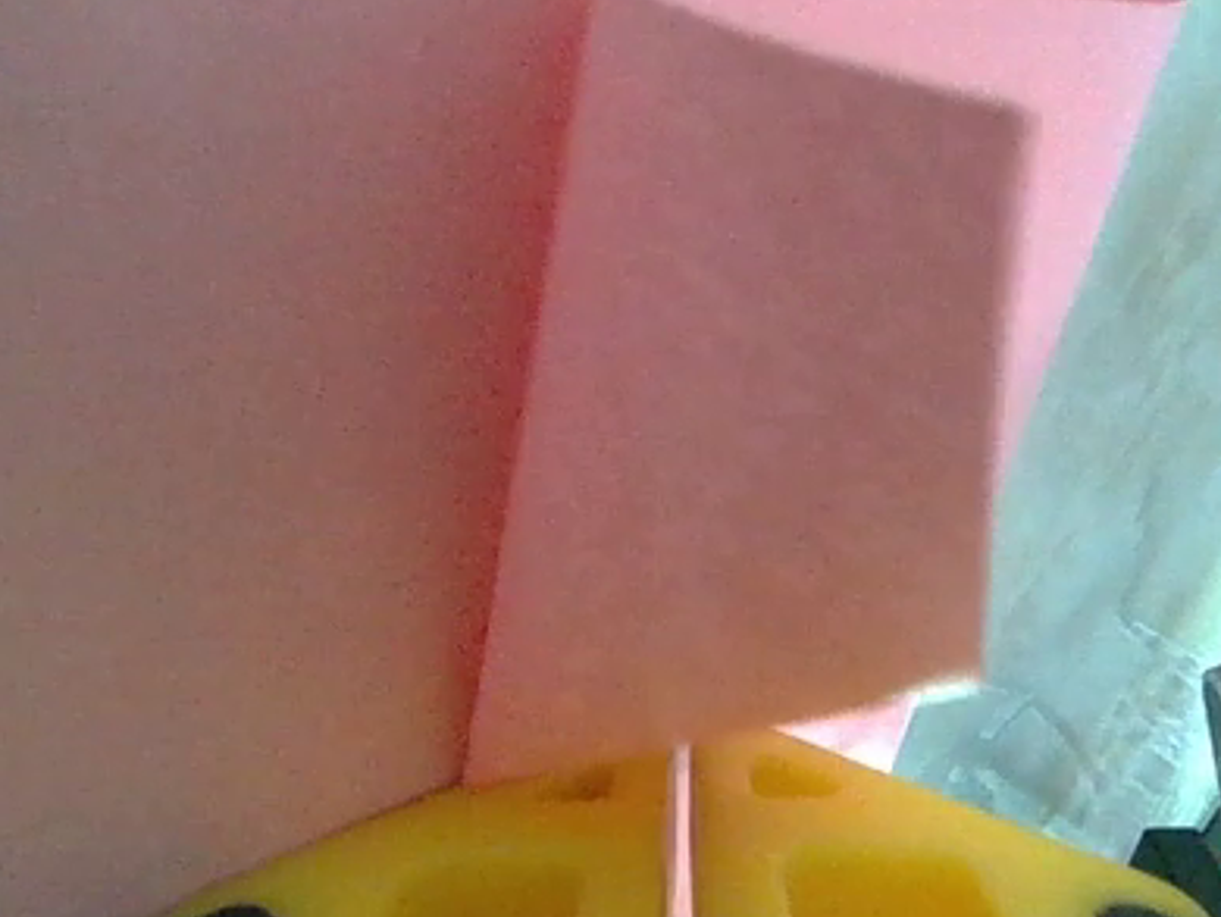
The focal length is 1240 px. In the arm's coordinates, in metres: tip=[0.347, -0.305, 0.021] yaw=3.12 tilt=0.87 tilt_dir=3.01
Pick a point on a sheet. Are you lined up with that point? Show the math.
Sheet: at (133, 417)
Where the gripper would land if it went straight down: (634, 745)
Offset right in the image: about -0.031 m
Offset up in the image: about 0.047 m
Image right, in the arm's axes = (cos(yaw), sin(yaw)) = (cos(3.12), sin(3.12)) = (-1.000, 0.022)
Image up, in the arm's axes = (-sin(yaw), cos(yaw)) = (-0.022, -1.000)
Move = offset right * image right + offset up * image up = -0.031 * (-1.000, 0.022) + 0.047 * (-0.022, -1.000) = (0.030, -0.048) m
Goal = tip + move = (0.347, -0.305) + (0.030, -0.048) = (0.377, -0.353) m
Length of the move = sqrt(0.030^2 + (-0.048)^2) = 0.057 m
Lined up (within 0.02 m)? 0.057 >= 0.02, so no
